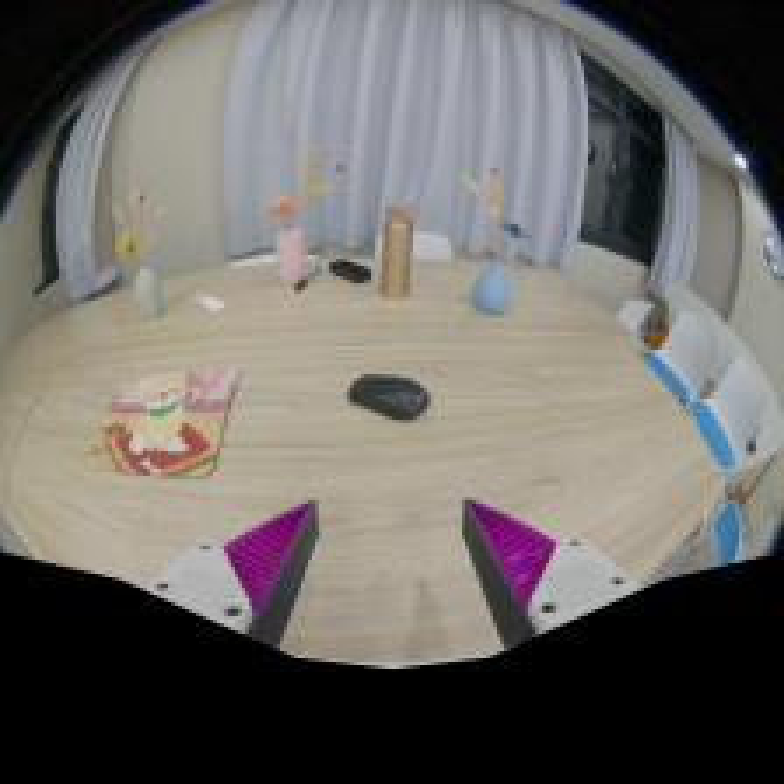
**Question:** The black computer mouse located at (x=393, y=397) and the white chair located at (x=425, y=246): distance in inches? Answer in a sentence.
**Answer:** The Euclidean distance from the black computer mouse located at (x=393, y=397) to the white chair located at (x=425, y=246) measures 42.2 inches.

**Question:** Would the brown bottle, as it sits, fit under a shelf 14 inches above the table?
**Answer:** yes

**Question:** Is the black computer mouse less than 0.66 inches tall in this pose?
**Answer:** no

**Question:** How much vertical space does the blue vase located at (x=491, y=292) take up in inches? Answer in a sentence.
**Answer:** As it sits, the blue vase located at (x=491, y=292) is 4.3 inches tall.

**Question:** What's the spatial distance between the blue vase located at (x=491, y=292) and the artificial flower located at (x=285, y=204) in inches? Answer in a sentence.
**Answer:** Between the blue vase located at (x=491, y=292) and the artificial flower located at (x=285, y=204), the distance is 19.3 inches.

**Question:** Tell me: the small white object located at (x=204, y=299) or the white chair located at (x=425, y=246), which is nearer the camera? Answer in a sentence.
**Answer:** Between the small white object located at (x=204, y=299) and the white chair located at (x=425, y=246), the one more in the foreground is the small white object.

